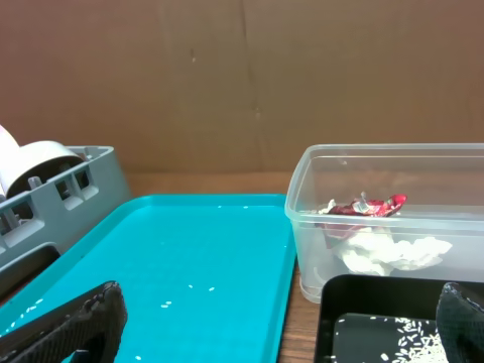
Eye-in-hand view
Which way and how far, on each of its three axes, should the hand travel to reach the black tray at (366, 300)? Roughly is fine. Answer in a sentence.
Answer: It needs 82 millimeters right, 162 millimeters down and 164 millimeters forward.
